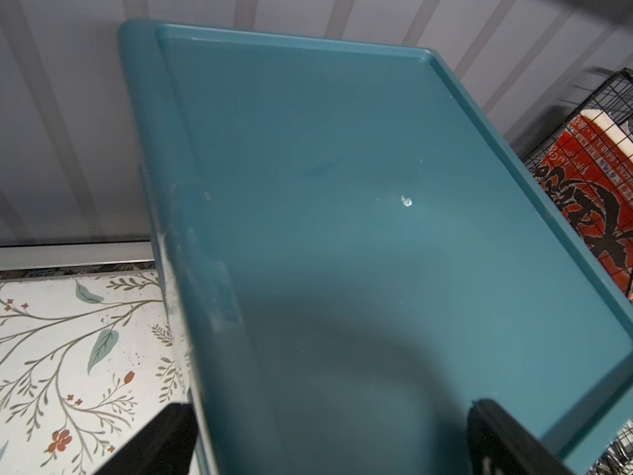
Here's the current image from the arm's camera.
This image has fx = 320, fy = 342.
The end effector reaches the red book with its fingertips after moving 246 mm to the right, 4 mm up and 222 mm forward.
